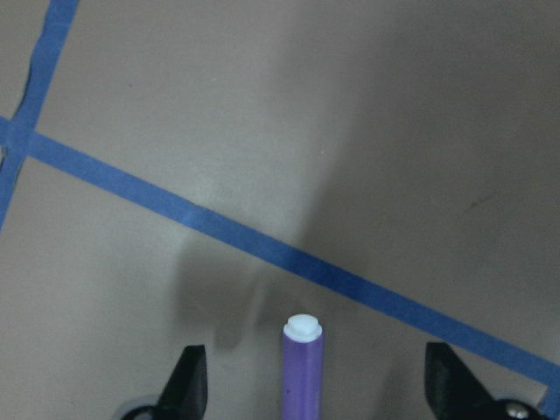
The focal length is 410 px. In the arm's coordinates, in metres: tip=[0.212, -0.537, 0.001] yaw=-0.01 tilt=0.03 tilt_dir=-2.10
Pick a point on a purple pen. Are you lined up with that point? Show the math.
Purple pen: pixel (302, 369)
Spot straight below the gripper: (313, 357)
Gap right in the picture ~ -0.005 m
Gap up in the picture ~ -0.004 m
Picture right, in the arm's axes = (cos(yaw), sin(yaw)) = (cos(-0.01), sin(-0.01)) = (1.000, -0.010)
Picture up, in the arm's axes = (-sin(yaw), cos(yaw)) = (0.010, 1.000)
Move = gap right * picture right + gap up * picture up = -0.005 * (1.000, -0.010) + (-0.004) * (0.010, 1.000) = (-0.005, -0.004) m
Target = tip + move = (0.212, -0.537) + (-0.005, -0.004) = (0.207, -0.541) m
Distance to move = sqrt((-0.005)**2 + (-0.004)**2) = 0.006 m
Lined up (within 0.02 m)? 0.006 < 0.02, so yes
